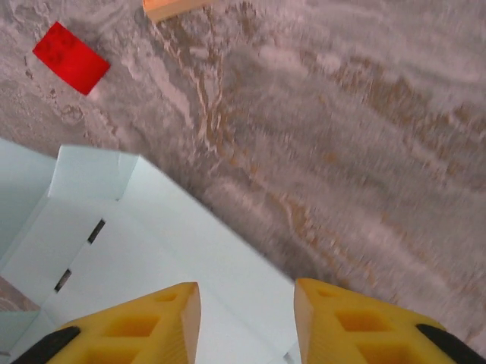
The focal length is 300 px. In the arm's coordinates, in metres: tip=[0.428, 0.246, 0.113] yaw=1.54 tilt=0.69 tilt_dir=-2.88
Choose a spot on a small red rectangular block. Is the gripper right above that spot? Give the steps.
Small red rectangular block: at (69, 58)
Where the gripper would land: (281, 270)
Offset right in the image ≈ -0.151 m
Offset up in the image ≈ 0.157 m
Image right, in the arm's axes = (cos(yaw), sin(yaw)) = (cos(1.54), sin(1.54)) = (0.031, 1.000)
Image up, in the arm's axes = (-sin(yaw), cos(yaw)) = (-1.000, 0.031)
Move = offset right × image right + offset up × image up = -0.151 × (0.031, 1.000) + 0.157 × (-1.000, 0.031) = (-0.162, -0.146) m
Goal = tip + move = (0.428, 0.246) + (-0.162, -0.146) = (0.266, 0.100) m
Length of the move = √((-0.162)² + (-0.146)²) = 0.218 m
Lined up (within 0.02 m)? 0.218 ≥ 0.02, so no
